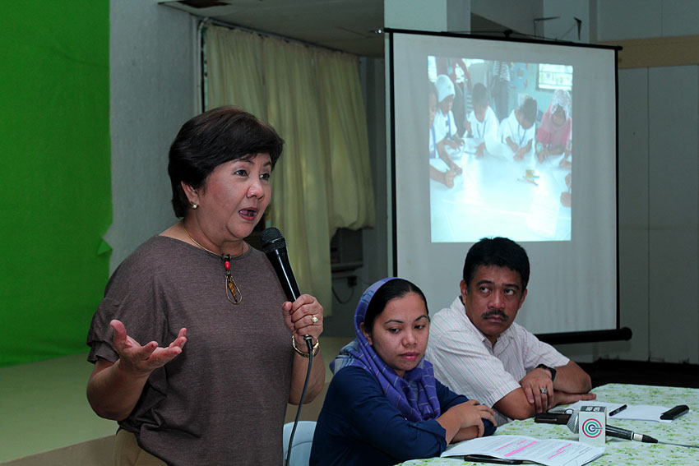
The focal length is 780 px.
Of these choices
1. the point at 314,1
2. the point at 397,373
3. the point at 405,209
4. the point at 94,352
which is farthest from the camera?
the point at 314,1

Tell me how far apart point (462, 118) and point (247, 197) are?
301 cm

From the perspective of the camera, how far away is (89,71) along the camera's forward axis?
4719 mm

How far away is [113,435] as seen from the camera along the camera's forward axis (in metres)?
3.04

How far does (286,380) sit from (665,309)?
218 inches

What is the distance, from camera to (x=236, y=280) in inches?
61.8

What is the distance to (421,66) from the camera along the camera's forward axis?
4.21m

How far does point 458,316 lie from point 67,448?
1.53 meters

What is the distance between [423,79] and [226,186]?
9.53 feet

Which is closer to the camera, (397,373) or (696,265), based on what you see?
(397,373)

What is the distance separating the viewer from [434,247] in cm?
424

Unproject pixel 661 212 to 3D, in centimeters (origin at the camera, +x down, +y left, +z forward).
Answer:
(-17, -257, 641)

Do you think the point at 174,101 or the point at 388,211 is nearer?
the point at 388,211

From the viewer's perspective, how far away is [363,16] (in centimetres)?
550

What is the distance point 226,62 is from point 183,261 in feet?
14.2

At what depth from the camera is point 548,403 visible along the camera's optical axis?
88.1 inches

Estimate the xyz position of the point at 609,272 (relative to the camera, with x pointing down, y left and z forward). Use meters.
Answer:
(0.24, -1.57, 4.70)

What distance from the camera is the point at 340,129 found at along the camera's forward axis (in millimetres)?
6441

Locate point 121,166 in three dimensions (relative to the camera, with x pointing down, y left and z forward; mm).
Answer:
(-429, 1468, 5012)

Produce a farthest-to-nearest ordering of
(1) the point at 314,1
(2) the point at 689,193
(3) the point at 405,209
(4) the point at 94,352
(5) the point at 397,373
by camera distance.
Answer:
(2) the point at 689,193, (1) the point at 314,1, (3) the point at 405,209, (5) the point at 397,373, (4) the point at 94,352

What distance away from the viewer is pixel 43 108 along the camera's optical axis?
444cm

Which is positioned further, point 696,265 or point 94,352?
point 696,265

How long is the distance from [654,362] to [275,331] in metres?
5.60
